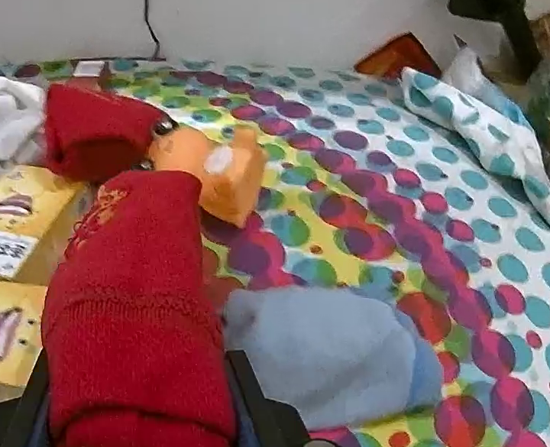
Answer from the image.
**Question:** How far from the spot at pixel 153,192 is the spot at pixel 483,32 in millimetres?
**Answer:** 461 millimetres

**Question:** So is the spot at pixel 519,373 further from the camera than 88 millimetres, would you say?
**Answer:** Yes

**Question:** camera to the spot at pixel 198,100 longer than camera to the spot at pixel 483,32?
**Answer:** No

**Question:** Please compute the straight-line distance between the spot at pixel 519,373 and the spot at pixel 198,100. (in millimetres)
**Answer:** 315 millimetres

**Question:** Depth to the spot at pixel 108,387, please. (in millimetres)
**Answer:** 83 millimetres

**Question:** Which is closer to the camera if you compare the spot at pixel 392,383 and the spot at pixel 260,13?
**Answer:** The spot at pixel 392,383

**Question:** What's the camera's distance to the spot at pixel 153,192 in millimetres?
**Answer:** 133 millimetres

